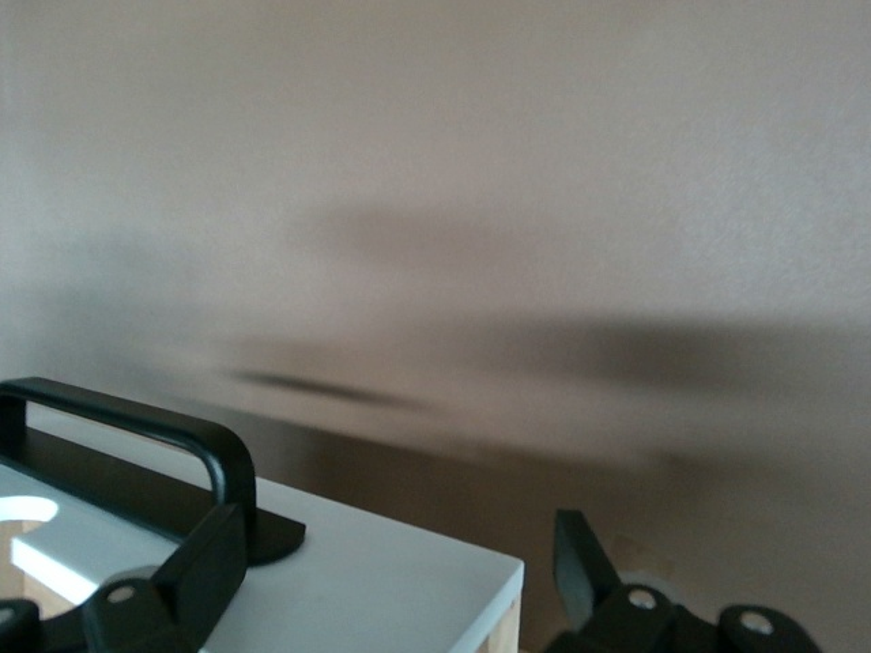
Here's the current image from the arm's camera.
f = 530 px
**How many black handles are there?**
There is one black handle.

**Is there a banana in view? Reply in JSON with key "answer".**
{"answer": "no"}

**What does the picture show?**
A white box-like object with a black handle on top stands near a plain wall with blurry shadows, with black gripper fingers at the bottom of the view.

**Estimate the left/right move needed to align the gripper with the handle near (151, 426). Give it in millimeters. Answer in JSON. Count right as positive.**
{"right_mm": -84}

